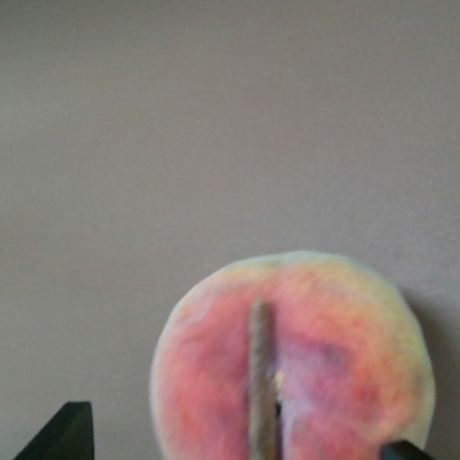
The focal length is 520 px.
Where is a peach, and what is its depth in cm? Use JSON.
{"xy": [352, 383], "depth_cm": 13.5}
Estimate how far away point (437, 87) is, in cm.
20.9
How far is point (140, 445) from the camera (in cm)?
21.5
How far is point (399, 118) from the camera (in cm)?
21.2
